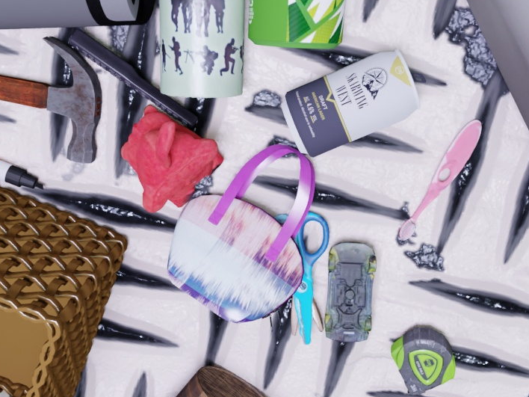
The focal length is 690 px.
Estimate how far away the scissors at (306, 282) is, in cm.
68.8
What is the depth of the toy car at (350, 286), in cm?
69.3
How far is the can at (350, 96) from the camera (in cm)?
62.2
